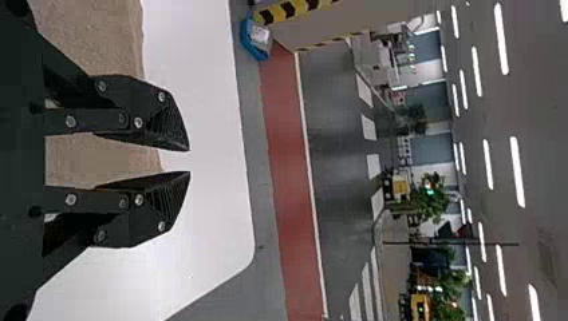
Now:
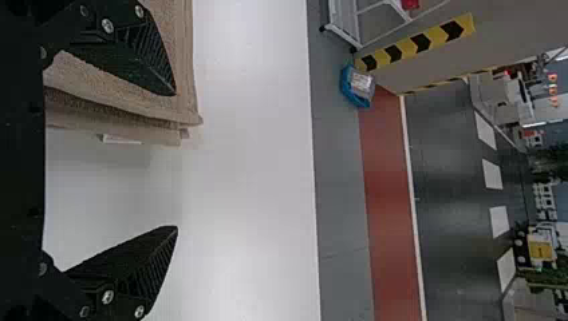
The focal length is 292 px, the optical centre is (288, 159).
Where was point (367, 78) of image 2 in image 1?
[265, 31]
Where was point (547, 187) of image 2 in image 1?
[406, 139]
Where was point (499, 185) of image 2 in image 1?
[373, 136]
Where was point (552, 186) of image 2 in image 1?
[410, 138]
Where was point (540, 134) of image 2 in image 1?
[403, 95]
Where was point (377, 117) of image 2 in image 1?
[275, 70]
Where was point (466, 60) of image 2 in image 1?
[347, 22]
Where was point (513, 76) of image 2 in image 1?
[385, 44]
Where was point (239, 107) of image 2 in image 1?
[185, 16]
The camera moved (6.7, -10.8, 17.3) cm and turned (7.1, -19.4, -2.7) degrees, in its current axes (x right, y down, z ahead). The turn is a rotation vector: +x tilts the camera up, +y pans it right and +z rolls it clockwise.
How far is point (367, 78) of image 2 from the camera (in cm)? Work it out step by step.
Match in image 1: (265, 31)
Lens distortion: small
Without the rotation = (265, 31) rotated by (-7.1, 19.4, 2.7) degrees = (370, 70)
Disparity in y = 70 − 78 = -8 px, too small to triangulate
Estimated depth ≈ 206.0 cm
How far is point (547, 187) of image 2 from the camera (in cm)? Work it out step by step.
Match in image 1: (406, 139)
Lens distortion: small
Without the rotation = (406, 139) rotated by (-7.1, 19.4, 2.7) degrees = (546, 185)
Disparity in y = 185 − 187 = -2 px, too small to triangulate
Estimated depth ≈ 1123.7 cm
